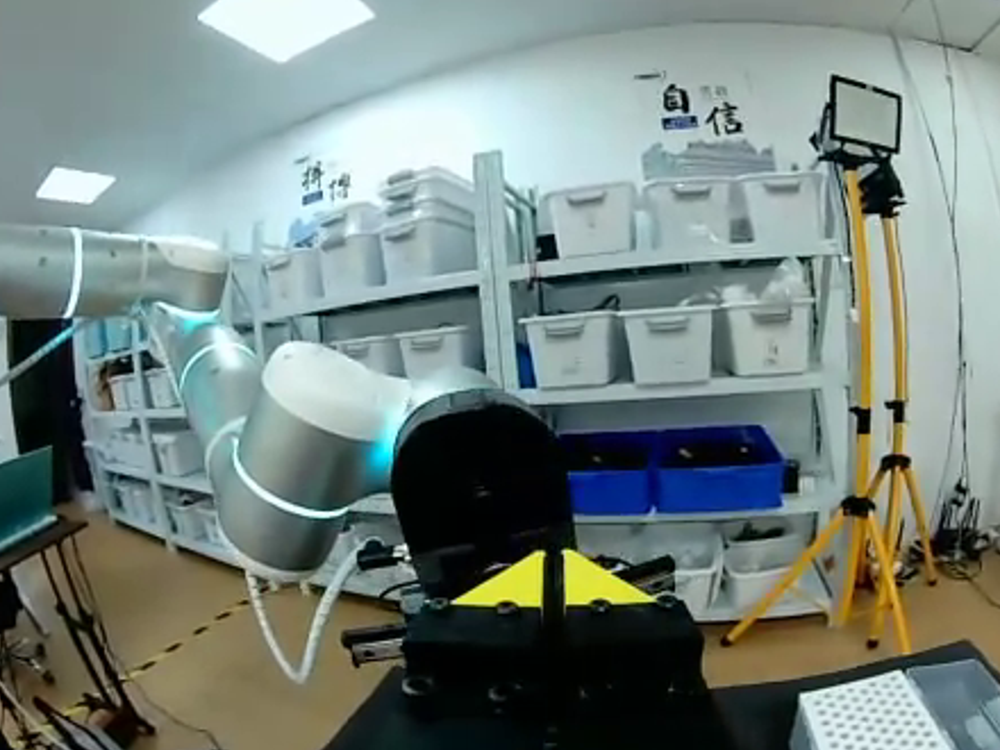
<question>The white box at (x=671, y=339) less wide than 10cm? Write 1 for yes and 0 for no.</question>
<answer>0</answer>
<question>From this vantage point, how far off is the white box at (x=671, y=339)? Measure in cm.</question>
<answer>139cm.</answer>
